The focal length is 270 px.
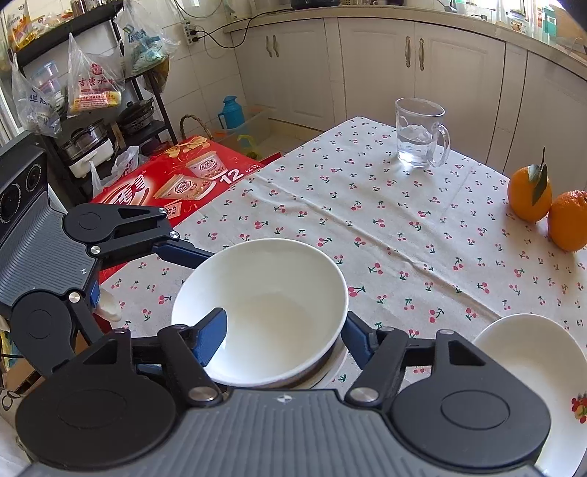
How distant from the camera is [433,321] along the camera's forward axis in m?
0.234

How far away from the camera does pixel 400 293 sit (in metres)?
0.261

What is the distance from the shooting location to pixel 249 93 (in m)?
1.714

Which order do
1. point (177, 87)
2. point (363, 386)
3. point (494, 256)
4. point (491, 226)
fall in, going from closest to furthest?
point (363, 386) → point (494, 256) → point (491, 226) → point (177, 87)

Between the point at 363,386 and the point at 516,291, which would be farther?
the point at 516,291

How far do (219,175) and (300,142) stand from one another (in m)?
1.291

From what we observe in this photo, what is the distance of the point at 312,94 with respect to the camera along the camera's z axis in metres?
1.354

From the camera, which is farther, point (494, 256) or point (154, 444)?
point (494, 256)

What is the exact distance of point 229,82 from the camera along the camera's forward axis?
1.606 m

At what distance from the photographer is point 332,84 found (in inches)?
47.78

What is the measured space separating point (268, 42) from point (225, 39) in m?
0.357

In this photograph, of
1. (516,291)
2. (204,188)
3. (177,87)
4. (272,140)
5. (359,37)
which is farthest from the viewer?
(272,140)

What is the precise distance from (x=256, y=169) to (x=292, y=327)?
391 millimetres

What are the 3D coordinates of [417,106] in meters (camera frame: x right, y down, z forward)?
(0.216, -0.237, 0.363)

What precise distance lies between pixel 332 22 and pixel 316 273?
1.341 m

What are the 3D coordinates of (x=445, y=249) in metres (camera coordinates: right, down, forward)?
(0.190, -0.003, 0.286)

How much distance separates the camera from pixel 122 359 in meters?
0.065

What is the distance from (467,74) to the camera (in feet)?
2.291

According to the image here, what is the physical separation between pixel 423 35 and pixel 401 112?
2.690ft

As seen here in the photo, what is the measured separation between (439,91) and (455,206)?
34.48 inches

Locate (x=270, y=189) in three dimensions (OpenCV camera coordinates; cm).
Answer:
(-2.2, -9.4, 40.4)

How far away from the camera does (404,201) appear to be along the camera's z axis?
347 mm

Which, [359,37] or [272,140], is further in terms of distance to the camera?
[272,140]
